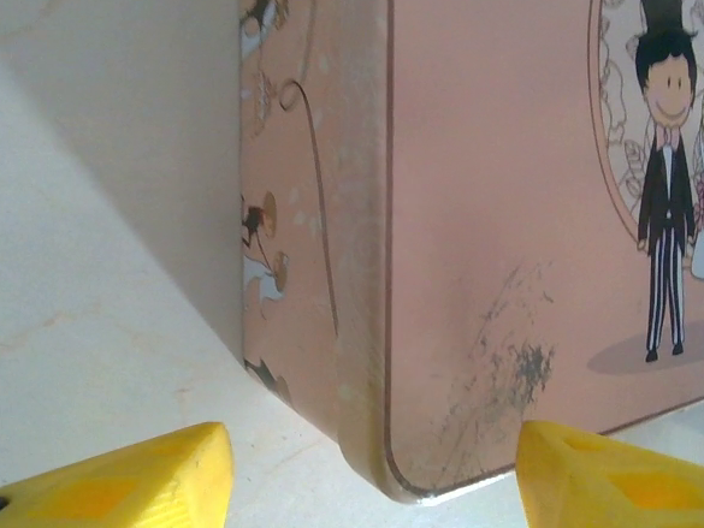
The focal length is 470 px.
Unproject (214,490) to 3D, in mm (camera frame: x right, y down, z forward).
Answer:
(-25, 41, 86)

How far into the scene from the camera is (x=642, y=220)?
12.7cm

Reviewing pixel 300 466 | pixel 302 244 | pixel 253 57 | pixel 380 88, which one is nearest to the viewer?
pixel 380 88

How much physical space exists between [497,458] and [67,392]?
0.384 feet

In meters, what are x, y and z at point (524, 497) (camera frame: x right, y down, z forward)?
(0.033, 0.045, 0.089)

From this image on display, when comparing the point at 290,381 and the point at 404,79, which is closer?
the point at 404,79

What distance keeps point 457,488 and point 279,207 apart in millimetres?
81

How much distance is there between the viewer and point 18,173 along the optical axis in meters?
0.13

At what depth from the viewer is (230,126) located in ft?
0.51

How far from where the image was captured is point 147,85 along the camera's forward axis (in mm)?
142

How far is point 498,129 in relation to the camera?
0.10 m

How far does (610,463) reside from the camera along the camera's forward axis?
0.07m

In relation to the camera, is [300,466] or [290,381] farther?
[300,466]

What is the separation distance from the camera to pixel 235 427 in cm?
16.0

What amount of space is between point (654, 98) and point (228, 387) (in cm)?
15.5

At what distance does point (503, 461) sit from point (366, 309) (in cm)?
4.9

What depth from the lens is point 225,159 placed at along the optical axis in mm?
154

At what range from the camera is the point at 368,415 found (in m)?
0.09

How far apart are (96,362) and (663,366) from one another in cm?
16.7

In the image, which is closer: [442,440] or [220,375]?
[442,440]

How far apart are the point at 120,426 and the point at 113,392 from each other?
1.1 cm

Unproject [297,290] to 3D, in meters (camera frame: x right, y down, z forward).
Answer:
(-0.014, 0.007, 0.120)

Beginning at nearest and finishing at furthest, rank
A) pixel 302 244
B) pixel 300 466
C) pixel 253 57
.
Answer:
pixel 302 244
pixel 253 57
pixel 300 466
